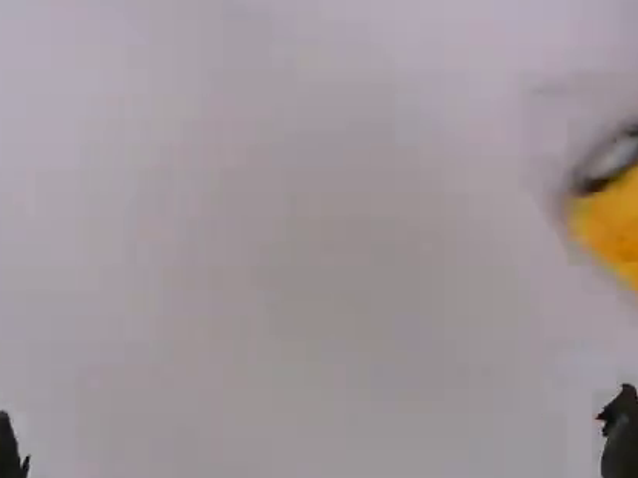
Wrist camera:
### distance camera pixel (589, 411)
21 centimeters

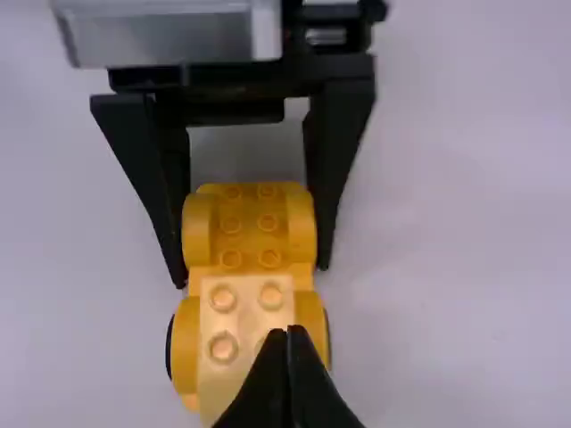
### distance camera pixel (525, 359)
15 centimeters

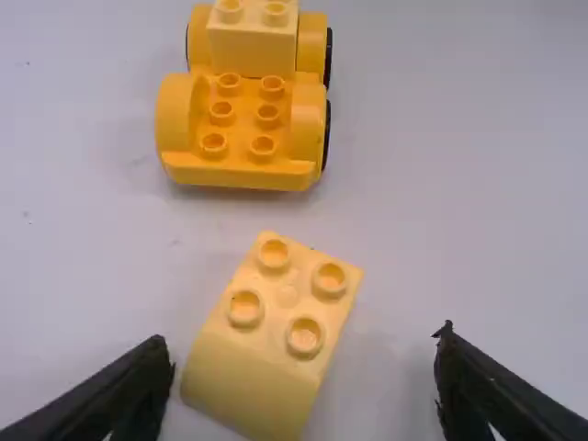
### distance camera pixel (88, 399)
6 centimeters

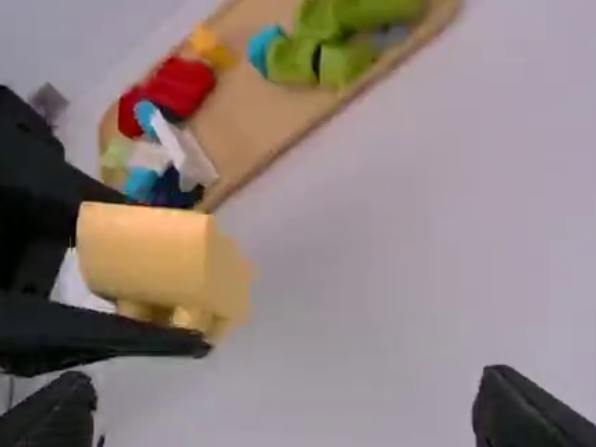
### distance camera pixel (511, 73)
37 centimeters

